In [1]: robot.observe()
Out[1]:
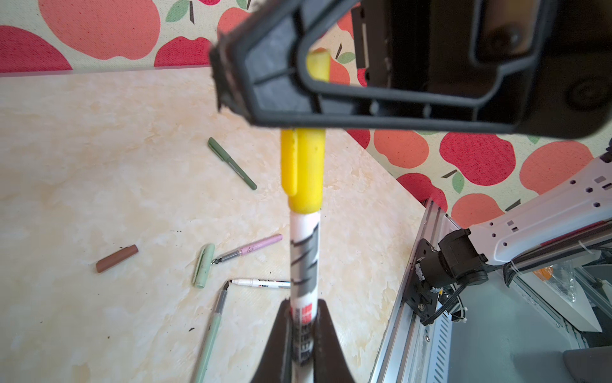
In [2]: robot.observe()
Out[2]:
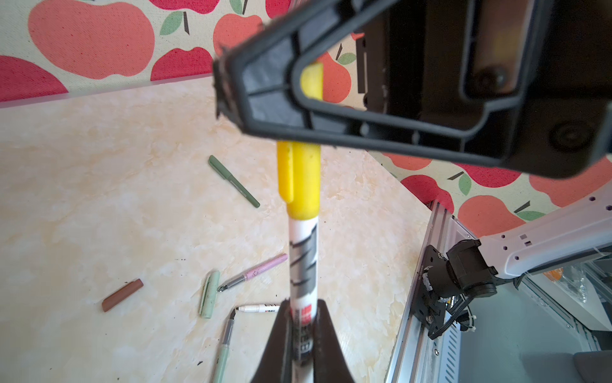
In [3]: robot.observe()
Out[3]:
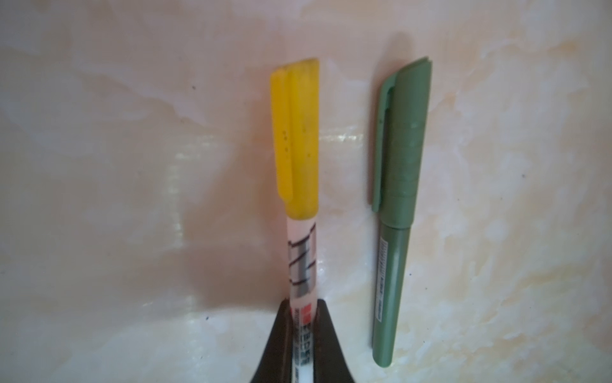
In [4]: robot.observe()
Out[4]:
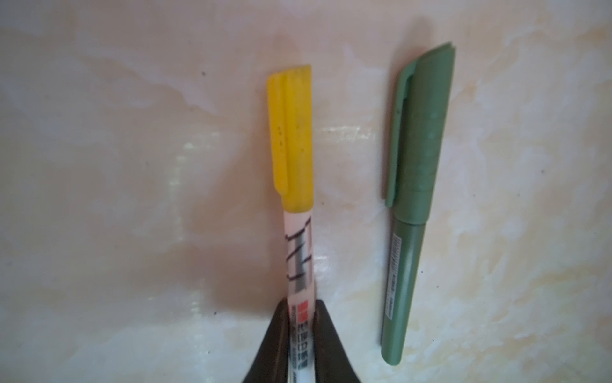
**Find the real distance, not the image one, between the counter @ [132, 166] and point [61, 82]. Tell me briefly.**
Straight-line distance, the counter @ [132, 166] to point [61, 82]: 25 mm.

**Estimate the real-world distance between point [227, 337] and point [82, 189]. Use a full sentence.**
From point [227, 337] to point [82, 189] it is 76 mm.

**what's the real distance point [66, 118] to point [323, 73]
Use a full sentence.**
The actual distance between point [66, 118] and point [323, 73] is close to 76 mm.

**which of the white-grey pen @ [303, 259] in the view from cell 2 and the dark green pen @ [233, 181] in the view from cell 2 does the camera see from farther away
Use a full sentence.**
Between the white-grey pen @ [303, 259] in the view from cell 2 and the dark green pen @ [233, 181] in the view from cell 2, the greater distance from the camera belongs to the dark green pen.

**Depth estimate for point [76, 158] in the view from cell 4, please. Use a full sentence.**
The depth at point [76, 158] in the view from cell 4 is 63 mm.

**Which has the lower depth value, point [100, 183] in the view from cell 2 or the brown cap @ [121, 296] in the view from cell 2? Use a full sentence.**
In the comparison between point [100, 183] in the view from cell 2 and the brown cap @ [121, 296] in the view from cell 2, the closer to the camera is the brown cap @ [121, 296] in the view from cell 2.

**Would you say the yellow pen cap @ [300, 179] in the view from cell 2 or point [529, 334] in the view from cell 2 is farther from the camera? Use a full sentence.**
Of the yellow pen cap @ [300, 179] in the view from cell 2 and point [529, 334] in the view from cell 2, the one sitting further away is point [529, 334] in the view from cell 2.

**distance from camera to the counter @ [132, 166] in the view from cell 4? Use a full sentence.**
Looking through the camera, the counter @ [132, 166] in the view from cell 4 is about 67 mm away.

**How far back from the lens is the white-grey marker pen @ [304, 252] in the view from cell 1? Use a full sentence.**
From where the picture was taken, the white-grey marker pen @ [304, 252] in the view from cell 1 is about 72 mm away.

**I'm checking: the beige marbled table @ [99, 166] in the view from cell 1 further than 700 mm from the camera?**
No

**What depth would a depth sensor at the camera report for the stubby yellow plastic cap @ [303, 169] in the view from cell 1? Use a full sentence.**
In camera coordinates, the stubby yellow plastic cap @ [303, 169] in the view from cell 1 has a depth of 63 mm.

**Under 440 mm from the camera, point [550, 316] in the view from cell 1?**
No

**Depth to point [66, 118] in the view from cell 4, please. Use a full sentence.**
Looking through the camera, point [66, 118] in the view from cell 4 is about 60 mm away.

